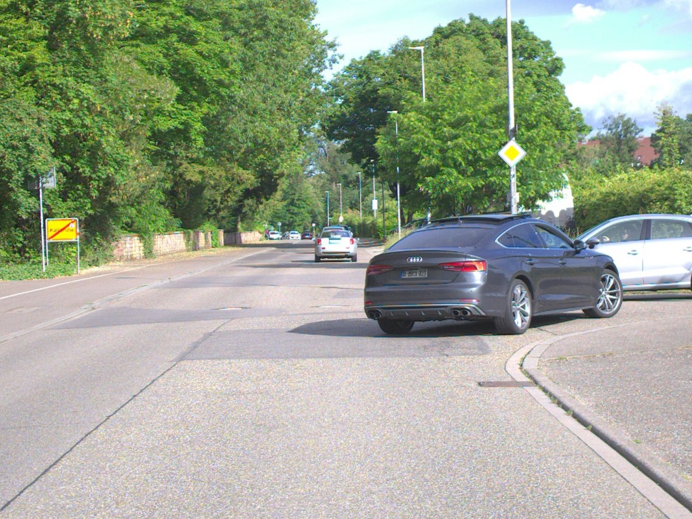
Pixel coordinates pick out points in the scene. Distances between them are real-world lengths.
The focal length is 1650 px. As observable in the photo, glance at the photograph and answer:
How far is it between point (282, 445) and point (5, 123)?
35.7 meters

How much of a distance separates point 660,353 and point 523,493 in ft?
25.9

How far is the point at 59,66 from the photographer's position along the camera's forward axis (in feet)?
169

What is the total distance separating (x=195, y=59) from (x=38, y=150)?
22.1 meters

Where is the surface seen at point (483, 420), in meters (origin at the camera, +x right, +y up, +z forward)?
(1.04, -1.22, 12.55)

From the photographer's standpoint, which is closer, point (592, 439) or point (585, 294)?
point (592, 439)

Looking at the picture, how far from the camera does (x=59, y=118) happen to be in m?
49.1

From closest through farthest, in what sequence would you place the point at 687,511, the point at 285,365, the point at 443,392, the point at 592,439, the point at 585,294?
the point at 687,511
the point at 592,439
the point at 443,392
the point at 285,365
the point at 585,294

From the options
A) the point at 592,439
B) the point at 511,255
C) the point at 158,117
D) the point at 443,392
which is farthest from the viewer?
the point at 158,117

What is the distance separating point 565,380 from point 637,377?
0.68 metres

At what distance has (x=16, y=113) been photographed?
47780mm

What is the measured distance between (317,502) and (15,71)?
43.8 m

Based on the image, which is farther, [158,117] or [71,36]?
[158,117]

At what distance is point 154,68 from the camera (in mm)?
57268

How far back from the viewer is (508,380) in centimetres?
1560

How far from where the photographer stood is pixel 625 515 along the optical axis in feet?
27.7

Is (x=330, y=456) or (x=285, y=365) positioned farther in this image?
(x=285, y=365)

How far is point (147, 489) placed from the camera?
366 inches

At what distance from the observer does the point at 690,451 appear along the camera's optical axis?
10.5 meters

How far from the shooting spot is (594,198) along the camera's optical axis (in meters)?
60.0

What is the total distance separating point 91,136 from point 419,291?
119ft

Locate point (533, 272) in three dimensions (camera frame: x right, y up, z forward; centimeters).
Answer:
(218, -15, 1925)

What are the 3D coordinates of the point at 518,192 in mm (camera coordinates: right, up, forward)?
(5559, 2160, 53237)
